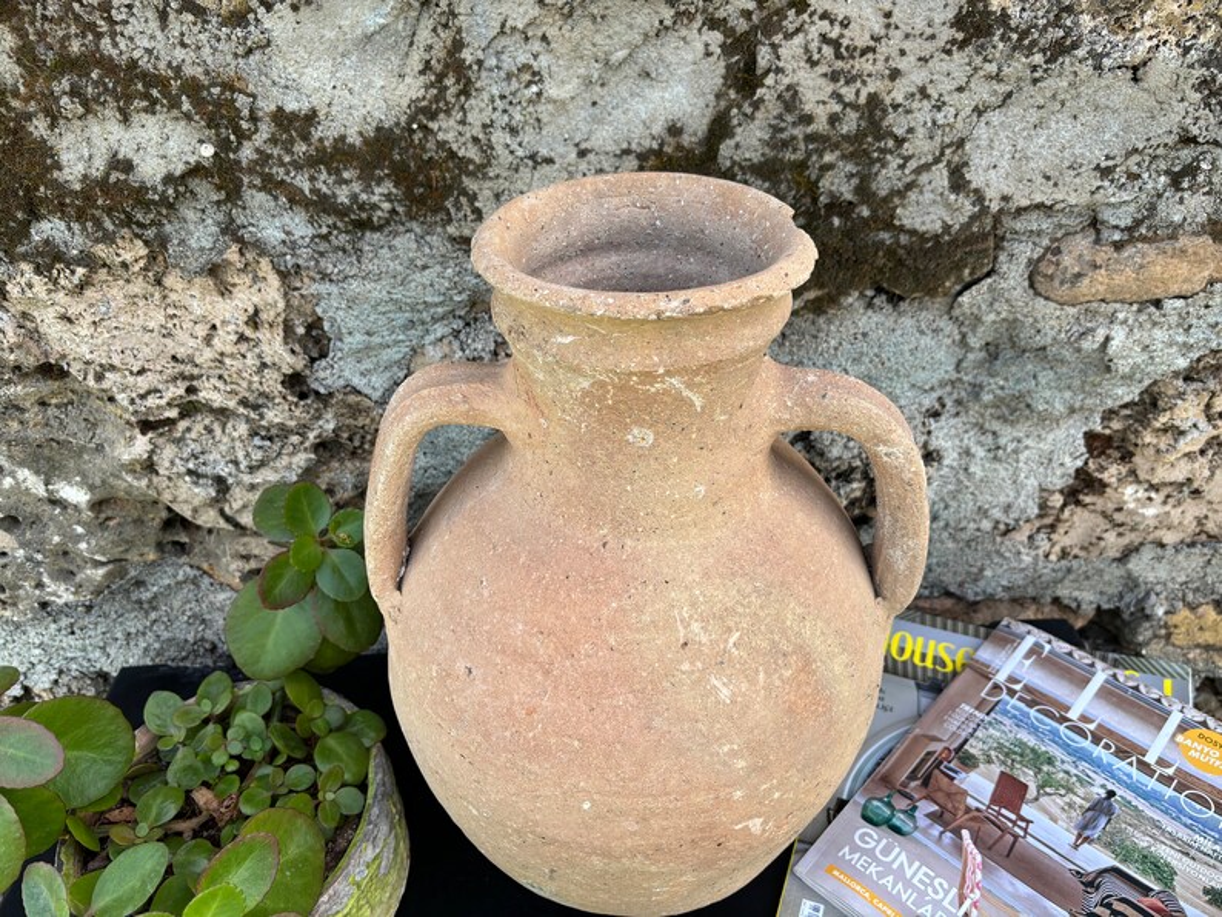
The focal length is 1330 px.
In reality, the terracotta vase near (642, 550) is 33.3 cm wide.
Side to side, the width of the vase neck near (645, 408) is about 11.0 cm.
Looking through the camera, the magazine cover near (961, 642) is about 83.0 cm away.
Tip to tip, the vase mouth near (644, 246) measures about 16.0 cm.
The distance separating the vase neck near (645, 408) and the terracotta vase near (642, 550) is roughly 6.8 cm.
